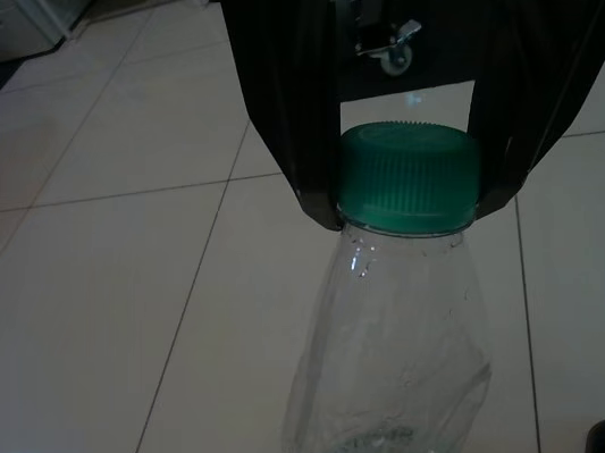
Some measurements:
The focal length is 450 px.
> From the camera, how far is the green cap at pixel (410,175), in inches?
I'd estimate 3.2 inches.
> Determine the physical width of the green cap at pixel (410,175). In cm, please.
Looks like 2.6 centimetres.
